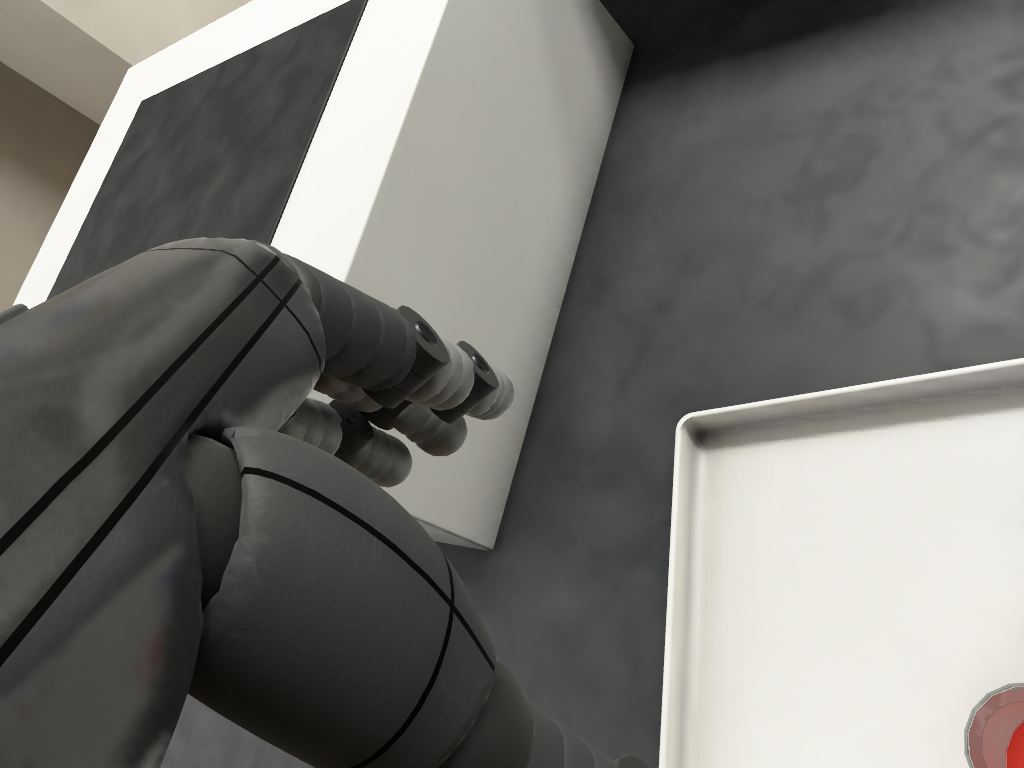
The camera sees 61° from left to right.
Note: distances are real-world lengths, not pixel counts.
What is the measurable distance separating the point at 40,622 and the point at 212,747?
0.705 metres

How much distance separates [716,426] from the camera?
494 millimetres

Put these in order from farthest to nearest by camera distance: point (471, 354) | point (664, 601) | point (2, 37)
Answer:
point (2, 37) > point (664, 601) > point (471, 354)

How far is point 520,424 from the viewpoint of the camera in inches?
23.38

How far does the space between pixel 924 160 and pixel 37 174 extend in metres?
3.445

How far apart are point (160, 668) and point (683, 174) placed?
1.920 ft

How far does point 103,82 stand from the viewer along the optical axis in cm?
266.6

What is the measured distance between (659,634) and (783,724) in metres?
0.084

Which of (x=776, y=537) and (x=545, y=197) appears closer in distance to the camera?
(x=776, y=537)

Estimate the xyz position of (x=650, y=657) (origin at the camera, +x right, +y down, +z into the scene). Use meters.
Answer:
(0.076, 0.150, 0.472)

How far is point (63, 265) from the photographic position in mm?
800

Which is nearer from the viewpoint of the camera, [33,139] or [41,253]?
[41,253]

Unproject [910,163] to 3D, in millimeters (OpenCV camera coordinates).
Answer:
(229, -127, 496)

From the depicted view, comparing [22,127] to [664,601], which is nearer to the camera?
[664,601]

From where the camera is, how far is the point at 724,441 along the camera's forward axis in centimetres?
49.2

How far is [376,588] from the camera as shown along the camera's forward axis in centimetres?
7.8

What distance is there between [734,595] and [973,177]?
0.260 meters

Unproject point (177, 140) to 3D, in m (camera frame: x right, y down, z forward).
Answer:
(-0.288, -0.209, 0.743)

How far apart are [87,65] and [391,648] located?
2.984 metres

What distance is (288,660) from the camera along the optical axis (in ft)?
0.246

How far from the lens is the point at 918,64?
0.520 metres

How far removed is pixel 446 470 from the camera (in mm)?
542

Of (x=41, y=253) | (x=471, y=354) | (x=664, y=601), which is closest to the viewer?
(x=471, y=354)
